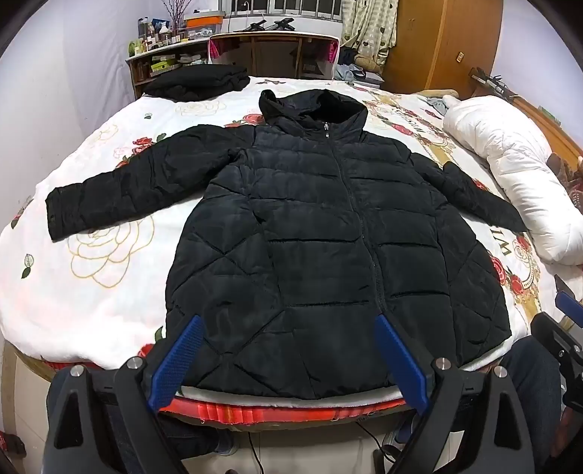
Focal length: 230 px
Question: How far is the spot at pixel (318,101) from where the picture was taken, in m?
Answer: The camera is 0.536 metres from the spot at pixel (318,101).

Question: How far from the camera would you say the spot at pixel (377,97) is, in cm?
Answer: About 98.8 centimetres.

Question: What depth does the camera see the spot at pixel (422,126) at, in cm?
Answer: Its depth is about 79.4 centimetres.

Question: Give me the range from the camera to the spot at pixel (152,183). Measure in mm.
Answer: Close to 320 millimetres.

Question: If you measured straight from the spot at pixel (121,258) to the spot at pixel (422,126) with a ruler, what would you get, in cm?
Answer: About 109.2 centimetres, straight-line.

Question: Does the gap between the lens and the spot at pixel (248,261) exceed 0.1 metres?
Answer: Yes

